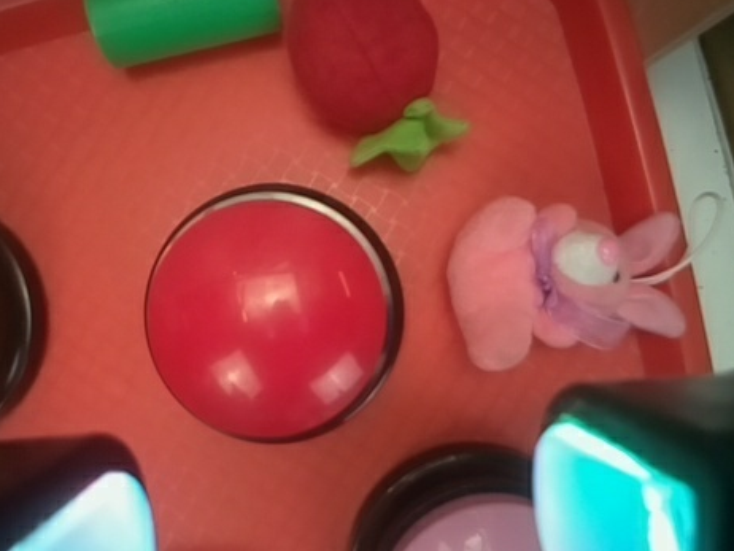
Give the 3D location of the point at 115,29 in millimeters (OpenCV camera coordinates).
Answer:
(-81, -79, 161)

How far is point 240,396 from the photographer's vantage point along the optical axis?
14.6 cm

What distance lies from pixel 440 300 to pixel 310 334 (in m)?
0.059

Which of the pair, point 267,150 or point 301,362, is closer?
point 301,362

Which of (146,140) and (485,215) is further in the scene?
(146,140)

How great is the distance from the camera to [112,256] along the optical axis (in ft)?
0.594

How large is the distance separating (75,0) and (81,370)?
129mm

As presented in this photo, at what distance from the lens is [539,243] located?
15.9 centimetres

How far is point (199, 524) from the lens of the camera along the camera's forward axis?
182mm

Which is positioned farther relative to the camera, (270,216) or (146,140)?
(146,140)

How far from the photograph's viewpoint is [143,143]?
18.2cm

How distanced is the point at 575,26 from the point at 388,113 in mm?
83

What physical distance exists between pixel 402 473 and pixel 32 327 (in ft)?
0.449

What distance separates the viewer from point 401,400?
18.6 cm

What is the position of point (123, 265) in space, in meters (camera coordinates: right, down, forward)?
(-0.086, -0.003, 0.181)

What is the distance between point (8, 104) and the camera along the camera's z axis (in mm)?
179

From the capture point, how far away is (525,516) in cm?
15.6

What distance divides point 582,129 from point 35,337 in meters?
0.209

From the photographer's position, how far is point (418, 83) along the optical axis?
0.157m

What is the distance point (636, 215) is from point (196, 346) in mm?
152

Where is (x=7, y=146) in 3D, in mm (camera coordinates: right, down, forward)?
(-130, -47, 179)
